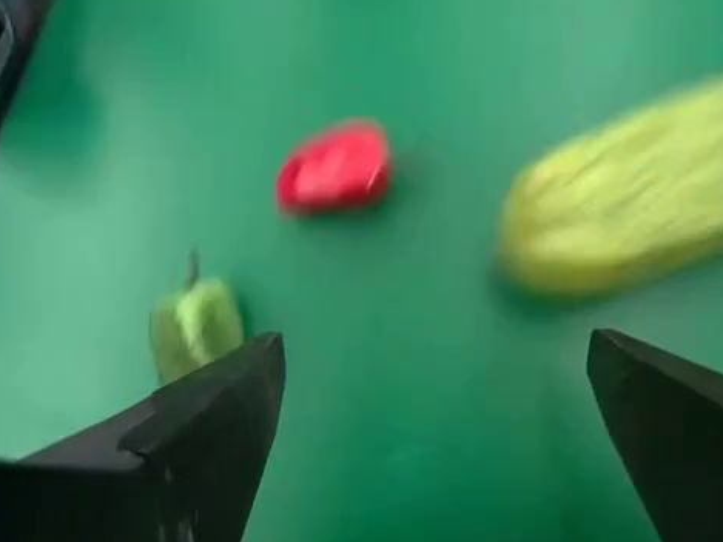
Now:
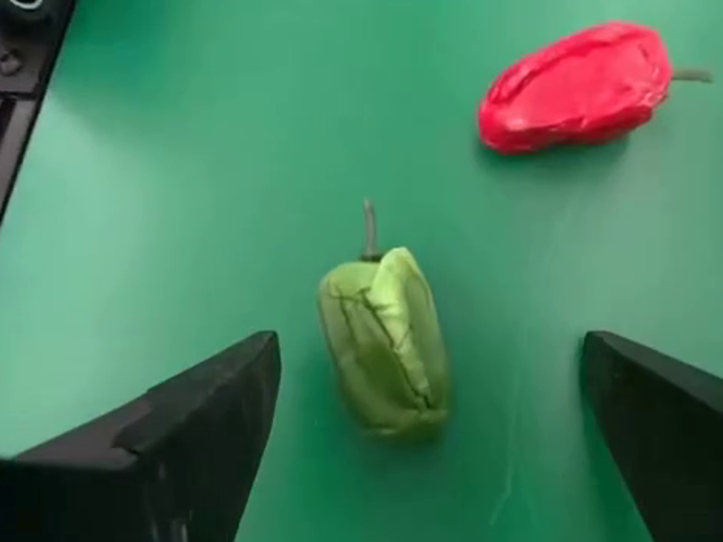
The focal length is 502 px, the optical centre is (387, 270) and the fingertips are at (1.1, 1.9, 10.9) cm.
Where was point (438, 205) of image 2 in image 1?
[256, 247]
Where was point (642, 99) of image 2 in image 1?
[370, 178]
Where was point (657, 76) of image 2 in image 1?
[379, 162]
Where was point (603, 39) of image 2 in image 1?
[350, 134]
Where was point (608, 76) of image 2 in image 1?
[352, 161]
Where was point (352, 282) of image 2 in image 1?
[172, 303]
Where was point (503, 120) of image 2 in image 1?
[292, 189]
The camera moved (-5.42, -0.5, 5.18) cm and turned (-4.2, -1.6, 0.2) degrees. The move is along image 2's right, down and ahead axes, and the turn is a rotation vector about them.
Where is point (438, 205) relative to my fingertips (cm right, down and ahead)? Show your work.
In image 1: (256, 247)
Lens distortion: small
Without the rotation = (256, 247) rotated by (4.2, 1.6, -0.2) degrees = (270, 211)
Disparity in x = 270 - 438 = -168 px
Pixels from centre = 270 - 387 = -117 px
Depth = (focal length * move right - pixels from centre * move ahead) / disparity = (502 * (-5.42) - (-117) * 5.18) / (-168) = (-2720.84 - (-606.06)) / (-168) = -2114.78 / (-168) = 12.6 cm
Right of the camera = (x - centre x) * depth / focal length = (438 - 387) * 12.6 / 502 = 1.3 cm
Down from the camera = (y - centre y) * depth / focal length = (205 - 270) * 12.6 / 502 = -1.6 cm
From the fingertips = (right, down, depth) - fingertips = (1.3, -1.6, 12.6) - (1.1, 1.9, 10.9) = (0.2, -3.5, 1.7) cm
Between the fingers? no
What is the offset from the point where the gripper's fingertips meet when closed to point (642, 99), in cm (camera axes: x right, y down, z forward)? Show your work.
In image 1: (370, 178)
Lens distortion: small
Without the rotation = (370, 178) rotated by (4.2, 1.6, -0.2) degrees = (383, 139)
Disparity in x = 383 - 642 = -259 px
Pixels from centre = 383 - 387 = -4 px
Depth = (focal length * move right - pixels from centre * move ahead) / disparity = (502 * (-5.42) - (-4) * 5.18) / (-259) = (-2720.84 - (-20.72)) / (-259) = -2700.12 / (-259) = 10.4 cm
Right of the camera = (x - centre x) * depth / focal length = (642 - 387) * 10.4 / 502 = 5.3 cm
Down from the camera = (y - centre y) * depth / focal length = (99 - 270) * 10.4 / 502 = -3.5 cm
From the fingertips = (right, down, depth) - fingertips = (5.3, -3.5, 10.4) - (1.1, 1.9, 10.9) = (4.2, -5.4, -0.5) cm
Between the fingers? no
